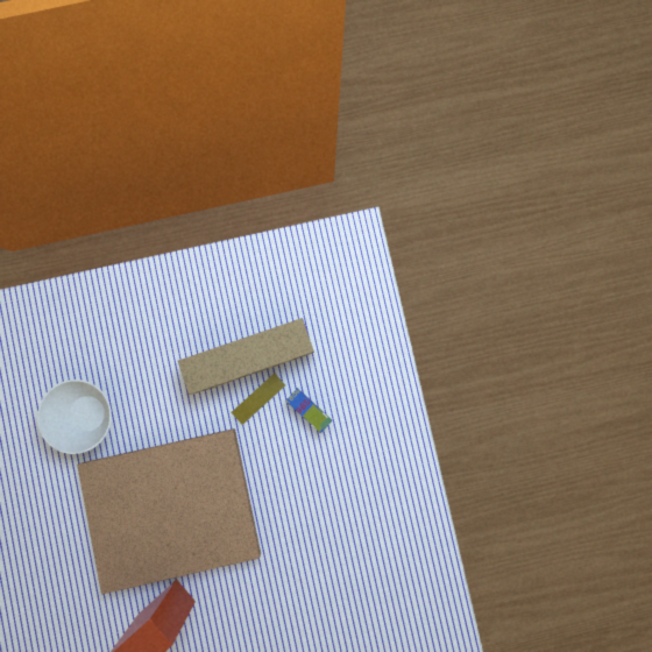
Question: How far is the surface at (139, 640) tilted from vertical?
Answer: Around 89°

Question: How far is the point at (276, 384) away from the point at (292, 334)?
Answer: Around 89 millimeters

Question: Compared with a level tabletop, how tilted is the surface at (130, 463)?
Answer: Around 0°

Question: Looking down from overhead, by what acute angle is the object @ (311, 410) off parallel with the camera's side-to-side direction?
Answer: Around 43°

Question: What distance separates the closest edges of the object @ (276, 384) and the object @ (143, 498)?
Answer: Around 11 millimeters

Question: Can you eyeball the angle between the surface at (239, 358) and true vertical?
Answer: Around 90°

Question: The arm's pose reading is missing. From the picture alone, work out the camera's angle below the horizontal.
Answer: Around 86°

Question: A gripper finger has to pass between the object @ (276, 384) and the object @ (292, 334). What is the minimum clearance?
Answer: Around 9 millimeters

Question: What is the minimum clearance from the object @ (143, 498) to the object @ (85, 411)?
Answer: Around 24 millimeters

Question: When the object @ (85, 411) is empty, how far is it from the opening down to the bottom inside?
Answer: Around 39 millimeters

